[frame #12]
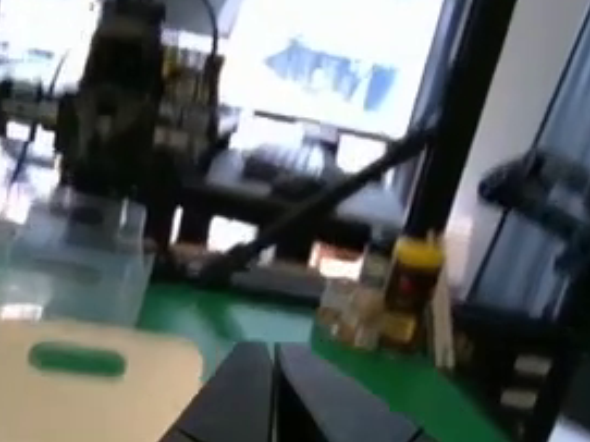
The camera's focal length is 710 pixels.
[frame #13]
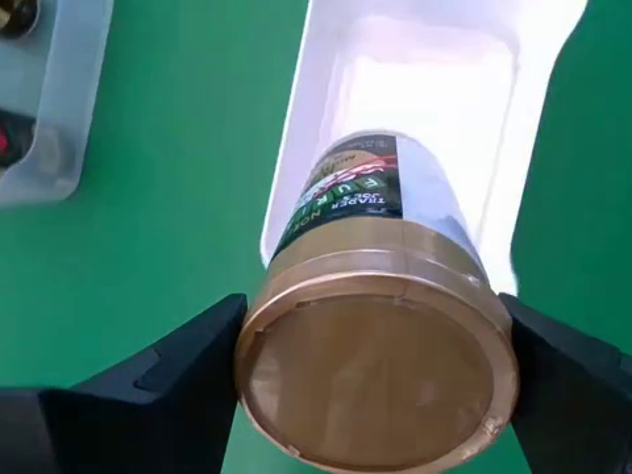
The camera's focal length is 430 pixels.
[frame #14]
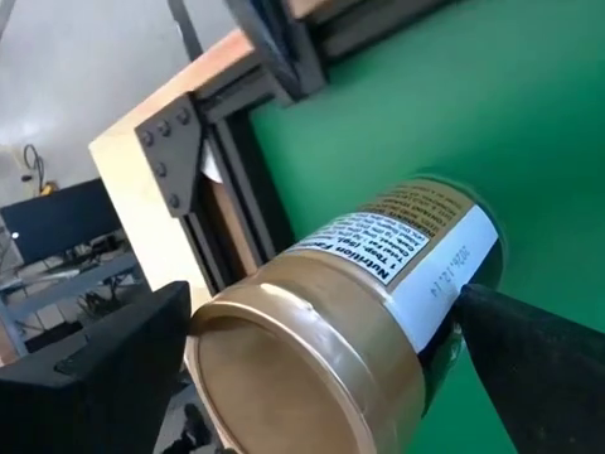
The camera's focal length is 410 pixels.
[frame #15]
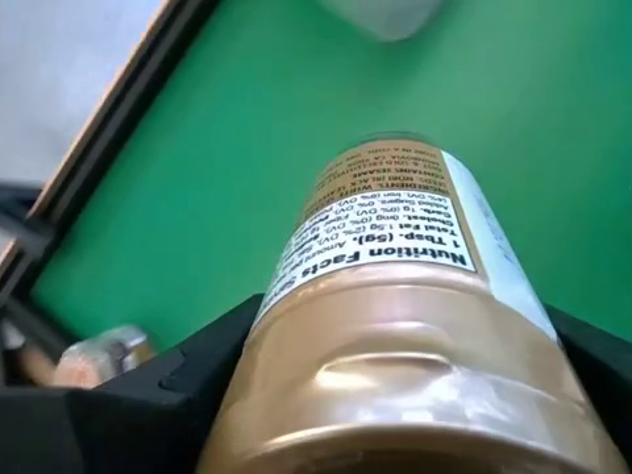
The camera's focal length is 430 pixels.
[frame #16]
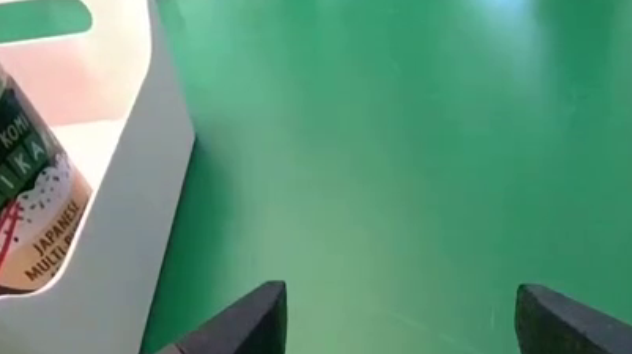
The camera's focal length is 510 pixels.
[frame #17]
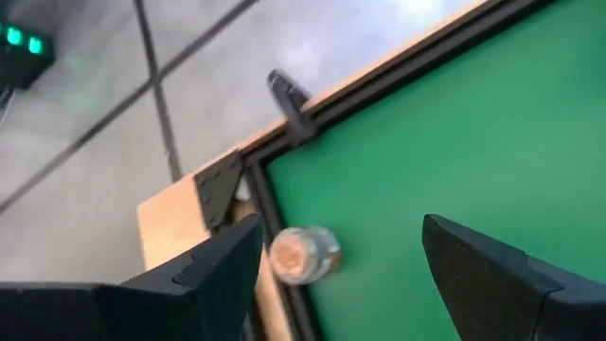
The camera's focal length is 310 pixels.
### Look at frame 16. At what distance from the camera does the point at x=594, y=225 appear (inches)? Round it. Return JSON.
{"value_in": 7}

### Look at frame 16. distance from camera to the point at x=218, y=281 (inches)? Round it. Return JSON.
{"value_in": 8}

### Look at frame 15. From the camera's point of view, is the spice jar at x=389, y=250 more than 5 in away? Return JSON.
{"value": false}

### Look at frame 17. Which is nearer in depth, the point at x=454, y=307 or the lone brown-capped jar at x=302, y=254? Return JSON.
{"value": "point at x=454, y=307"}

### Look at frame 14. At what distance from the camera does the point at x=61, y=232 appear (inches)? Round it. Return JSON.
{"value_in": 66}

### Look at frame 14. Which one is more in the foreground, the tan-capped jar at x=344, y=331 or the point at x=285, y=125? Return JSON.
{"value": "tan-capped jar at x=344, y=331"}

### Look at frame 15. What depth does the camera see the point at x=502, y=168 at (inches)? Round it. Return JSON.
{"value_in": 10}

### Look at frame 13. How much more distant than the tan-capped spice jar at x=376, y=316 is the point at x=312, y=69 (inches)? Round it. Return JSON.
{"value_in": 8}

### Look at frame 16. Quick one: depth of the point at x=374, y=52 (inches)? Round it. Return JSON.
{"value_in": 11}

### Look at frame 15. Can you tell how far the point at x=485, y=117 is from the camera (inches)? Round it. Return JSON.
{"value_in": 10}

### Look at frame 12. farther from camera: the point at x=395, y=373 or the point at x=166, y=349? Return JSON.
{"value": "point at x=395, y=373"}

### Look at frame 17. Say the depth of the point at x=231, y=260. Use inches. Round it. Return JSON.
{"value_in": 3}

